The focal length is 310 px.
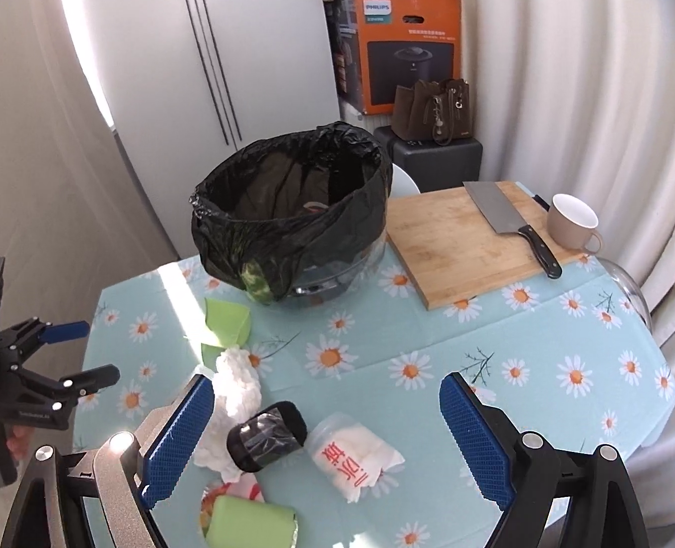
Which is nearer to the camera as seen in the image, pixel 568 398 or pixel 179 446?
pixel 179 446

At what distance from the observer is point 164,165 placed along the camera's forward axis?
1.207 m

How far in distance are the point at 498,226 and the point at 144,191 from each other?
147.8 centimetres

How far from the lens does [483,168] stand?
110.1cm

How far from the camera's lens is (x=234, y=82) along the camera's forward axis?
42.07 inches

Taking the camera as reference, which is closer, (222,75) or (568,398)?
(568,398)

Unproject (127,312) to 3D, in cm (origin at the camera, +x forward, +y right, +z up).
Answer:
(47.2, -38.8, -6.6)

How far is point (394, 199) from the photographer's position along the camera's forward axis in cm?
57.5

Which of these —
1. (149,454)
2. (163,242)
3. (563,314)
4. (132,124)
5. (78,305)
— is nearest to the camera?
(149,454)

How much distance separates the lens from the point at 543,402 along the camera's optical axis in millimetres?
302

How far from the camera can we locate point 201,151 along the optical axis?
4.047 feet

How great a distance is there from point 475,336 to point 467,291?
0.226 feet

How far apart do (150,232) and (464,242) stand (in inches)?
53.64

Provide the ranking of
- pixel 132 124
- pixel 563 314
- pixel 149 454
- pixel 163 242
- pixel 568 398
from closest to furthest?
pixel 149 454 < pixel 568 398 < pixel 563 314 < pixel 132 124 < pixel 163 242

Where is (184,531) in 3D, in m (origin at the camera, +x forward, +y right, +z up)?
(0.230, -0.175, -0.297)

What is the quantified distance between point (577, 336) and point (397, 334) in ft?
0.943

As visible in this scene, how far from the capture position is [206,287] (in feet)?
1.618

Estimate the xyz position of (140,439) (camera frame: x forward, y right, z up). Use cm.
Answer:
(7.0, -6.0, -5.0)

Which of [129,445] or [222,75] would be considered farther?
[222,75]

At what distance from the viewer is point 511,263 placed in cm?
44.2

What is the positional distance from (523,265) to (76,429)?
0.775 meters

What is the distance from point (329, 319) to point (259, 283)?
0.414 feet

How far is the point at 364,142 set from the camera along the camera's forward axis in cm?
38.6
